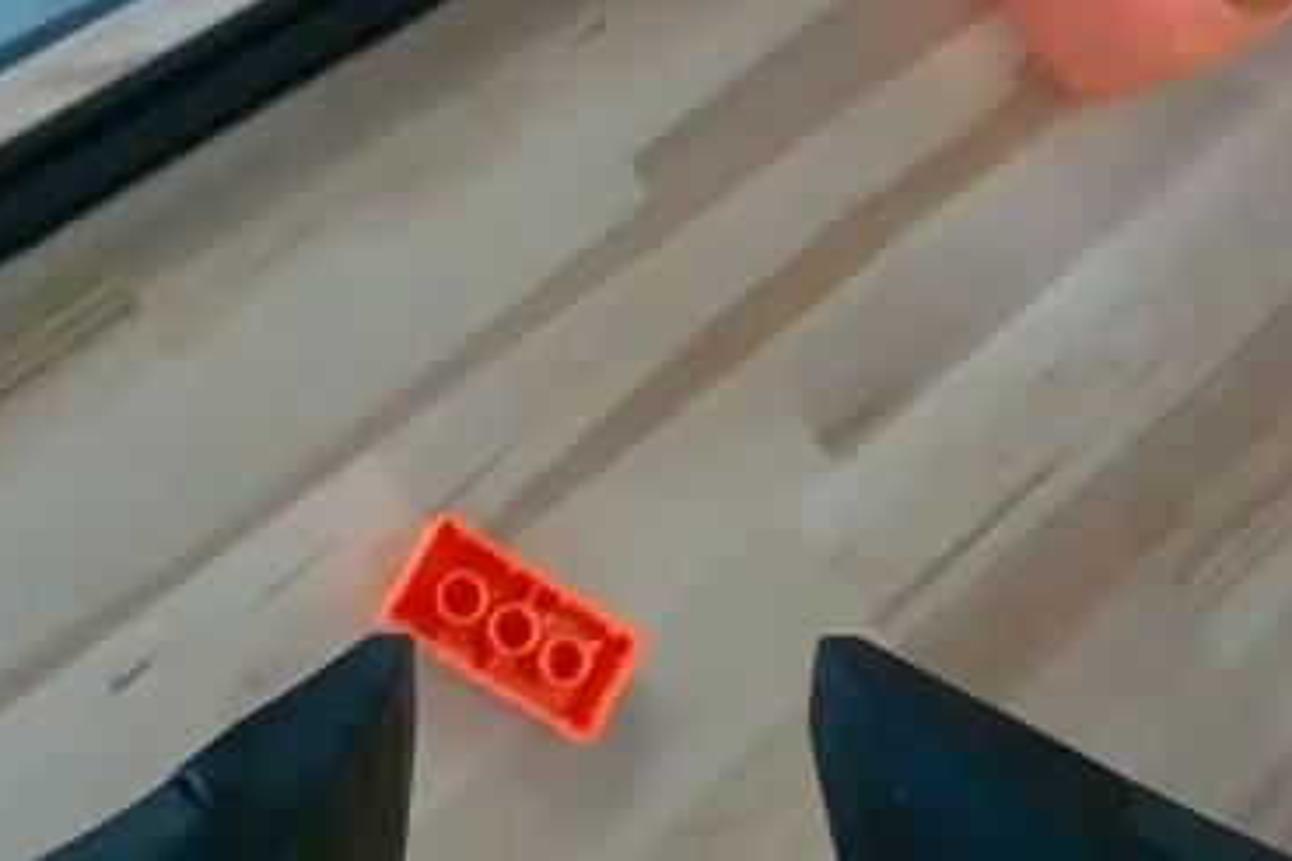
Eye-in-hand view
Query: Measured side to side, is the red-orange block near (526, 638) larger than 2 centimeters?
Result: yes
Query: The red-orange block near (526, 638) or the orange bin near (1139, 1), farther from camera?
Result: the orange bin
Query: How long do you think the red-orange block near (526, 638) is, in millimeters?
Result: 67 millimeters
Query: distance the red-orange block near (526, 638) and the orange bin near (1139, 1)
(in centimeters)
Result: 28.1 centimeters
